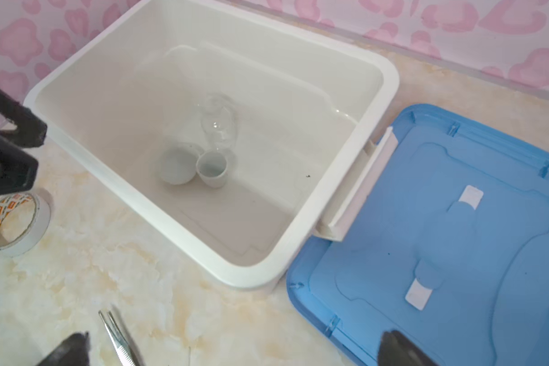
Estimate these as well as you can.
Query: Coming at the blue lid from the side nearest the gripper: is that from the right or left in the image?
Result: Left.
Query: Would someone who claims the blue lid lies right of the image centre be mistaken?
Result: No.
